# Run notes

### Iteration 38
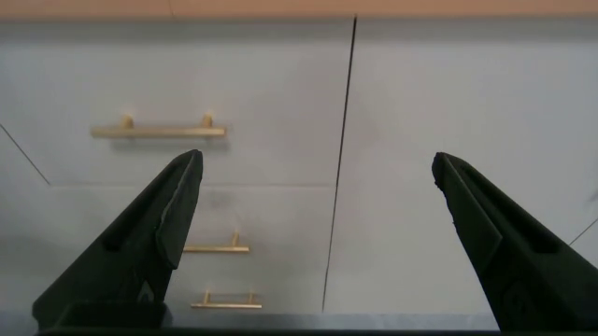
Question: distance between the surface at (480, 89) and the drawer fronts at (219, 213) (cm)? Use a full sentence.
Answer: As the crow flies, the surface at (480, 89) to the drawer fronts at (219, 213) is 37cm.


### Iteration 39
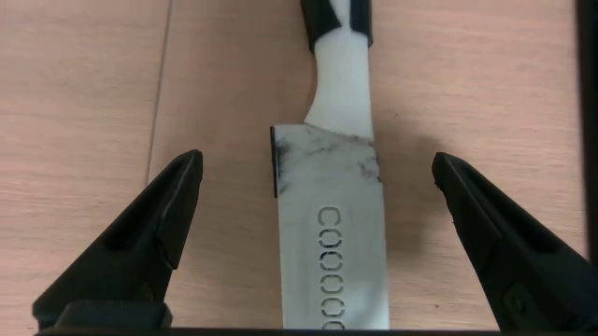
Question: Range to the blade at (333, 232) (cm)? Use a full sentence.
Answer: From the lens, the blade at (333, 232) is about 12cm away.

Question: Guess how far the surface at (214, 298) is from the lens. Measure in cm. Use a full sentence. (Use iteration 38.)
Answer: From the lens, the surface at (214, 298) is about 68cm away.

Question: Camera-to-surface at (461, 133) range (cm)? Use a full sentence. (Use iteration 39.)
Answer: The scene depth at the surface at (461, 133) is 15cm.

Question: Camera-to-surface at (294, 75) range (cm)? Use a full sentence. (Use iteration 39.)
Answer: From where the picture was taken, the surface at (294, 75) is about 15cm away.

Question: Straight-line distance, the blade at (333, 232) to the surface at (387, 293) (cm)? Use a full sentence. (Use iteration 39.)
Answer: A string stretched from the blade at (333, 232) to the surface at (387, 293) would measure 4cm.

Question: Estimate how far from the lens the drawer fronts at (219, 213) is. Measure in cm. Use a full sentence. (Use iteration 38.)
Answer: In camera coordinates, the drawer fronts at (219, 213) have a depth of 46cm.

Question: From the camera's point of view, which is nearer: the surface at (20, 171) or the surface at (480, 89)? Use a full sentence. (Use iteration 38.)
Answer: Of the surface at (20, 171) and the surface at (480, 89), the camera is closer to the surface at (480, 89).

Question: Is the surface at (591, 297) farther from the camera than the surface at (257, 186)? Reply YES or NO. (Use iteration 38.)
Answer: NO.

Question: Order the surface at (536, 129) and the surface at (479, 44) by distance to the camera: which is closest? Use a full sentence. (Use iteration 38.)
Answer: The surface at (536, 129) and the surface at (479, 44) differ in depth, and the closer of them is the surface at (479, 44).

